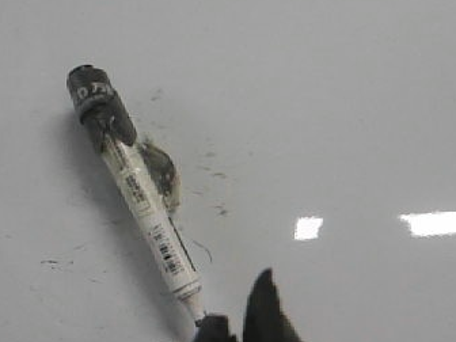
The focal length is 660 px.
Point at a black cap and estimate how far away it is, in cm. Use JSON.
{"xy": [94, 95], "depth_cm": 30.2}
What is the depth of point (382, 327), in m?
0.32
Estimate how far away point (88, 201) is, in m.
0.33
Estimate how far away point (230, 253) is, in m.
0.33
